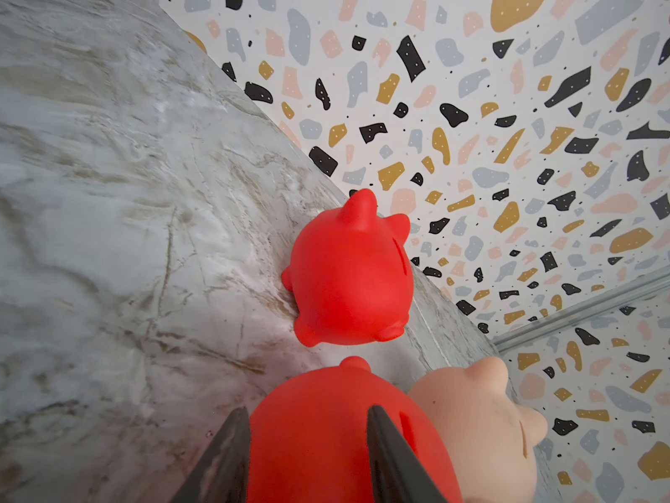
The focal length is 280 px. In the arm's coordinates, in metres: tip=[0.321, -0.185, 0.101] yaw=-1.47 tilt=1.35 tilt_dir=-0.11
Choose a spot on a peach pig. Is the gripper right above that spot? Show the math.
Peach pig: pixel (488, 426)
Where the gripper would land: (301, 425)
Gap right in the image ≈ 0.186 m
Gap up in the image ≈ 0.038 m
Image right, in the arm's axes = (cos(yaw), sin(yaw)) = (cos(-1.47), sin(-1.47)) = (0.101, -0.995)
Image up, in the arm's axes = (-sin(yaw), cos(yaw)) = (0.995, 0.101)
Move = gap right × image right + gap up × image up = 0.186 × (0.101, -0.995) + 0.038 × (0.995, 0.101) = (0.057, -0.181) m
Target = tip + move = (0.321, -0.185) + (0.057, -0.181) = (0.378, -0.366) m
Distance to move = √(0.057² + (-0.181)²) = 0.190 m
Lined up (within 0.02 m)? 0.190 ≥ 0.02, so no
